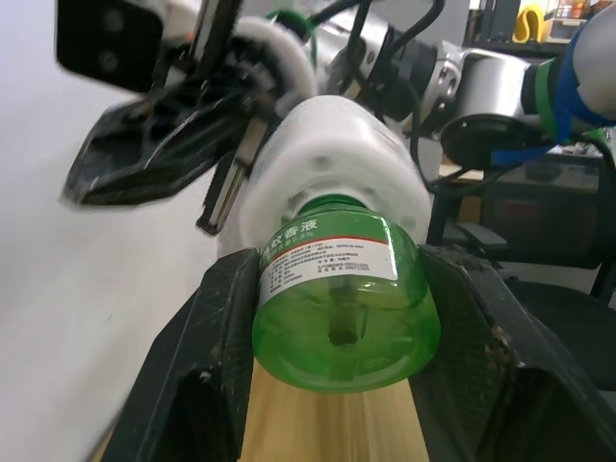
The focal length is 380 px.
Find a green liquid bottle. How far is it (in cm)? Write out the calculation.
Pixel: (347, 322)
Edges: (260, 284), (434, 306)
Span in pixels = √((434 - 260)² + (306 - 284)²) = 175 px
Physical span ≈ 3.7 cm
Distance = focal length · physical span / span in pixels = 380 · 3.7 / 175 = 8.0 cm
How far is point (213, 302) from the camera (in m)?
0.067
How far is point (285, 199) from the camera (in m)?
0.101
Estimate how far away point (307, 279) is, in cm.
7.2
